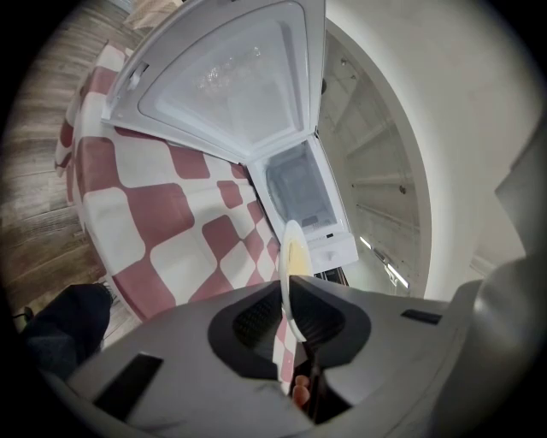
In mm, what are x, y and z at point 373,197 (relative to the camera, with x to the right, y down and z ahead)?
(2671, -537, 3231)

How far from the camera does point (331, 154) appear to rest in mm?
3856

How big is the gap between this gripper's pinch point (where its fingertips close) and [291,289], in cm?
1.3

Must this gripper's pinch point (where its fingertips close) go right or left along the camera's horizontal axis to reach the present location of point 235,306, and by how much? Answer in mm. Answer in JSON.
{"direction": "left", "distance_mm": 33}

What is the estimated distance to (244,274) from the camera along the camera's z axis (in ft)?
0.799

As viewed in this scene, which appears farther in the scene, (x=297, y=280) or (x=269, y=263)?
(x=269, y=263)

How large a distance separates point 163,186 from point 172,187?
1.4 cm

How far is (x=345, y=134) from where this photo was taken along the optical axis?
3275 millimetres

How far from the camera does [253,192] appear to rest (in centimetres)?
42.7

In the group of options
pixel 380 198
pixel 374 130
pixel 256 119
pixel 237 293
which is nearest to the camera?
pixel 237 293

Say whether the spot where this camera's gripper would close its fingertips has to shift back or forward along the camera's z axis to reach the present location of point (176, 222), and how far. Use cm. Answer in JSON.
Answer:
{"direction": "forward", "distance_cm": 3.5}

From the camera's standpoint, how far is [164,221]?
12.9 centimetres

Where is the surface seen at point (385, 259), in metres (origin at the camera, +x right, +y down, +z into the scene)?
(3.341, 1.389, 3.293)

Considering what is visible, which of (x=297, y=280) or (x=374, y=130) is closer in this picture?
(x=297, y=280)

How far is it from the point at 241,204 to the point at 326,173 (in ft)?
0.855

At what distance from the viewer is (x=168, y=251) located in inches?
4.83

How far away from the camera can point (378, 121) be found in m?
1.898

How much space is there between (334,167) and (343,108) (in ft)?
6.026

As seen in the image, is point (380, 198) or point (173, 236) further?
point (380, 198)

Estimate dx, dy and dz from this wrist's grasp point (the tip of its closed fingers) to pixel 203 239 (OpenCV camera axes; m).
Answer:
(-0.127, -0.017, 0.073)

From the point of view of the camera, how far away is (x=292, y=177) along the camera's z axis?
2.006 ft

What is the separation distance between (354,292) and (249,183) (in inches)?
16.40

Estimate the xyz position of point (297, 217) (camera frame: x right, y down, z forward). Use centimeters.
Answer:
(8.9, 0.9, 64.5)

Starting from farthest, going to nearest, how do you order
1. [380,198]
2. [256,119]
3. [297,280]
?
[380,198]
[256,119]
[297,280]

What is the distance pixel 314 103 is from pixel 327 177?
21.3cm

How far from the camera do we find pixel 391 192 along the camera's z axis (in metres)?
2.404

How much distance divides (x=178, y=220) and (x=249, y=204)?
0.755 ft
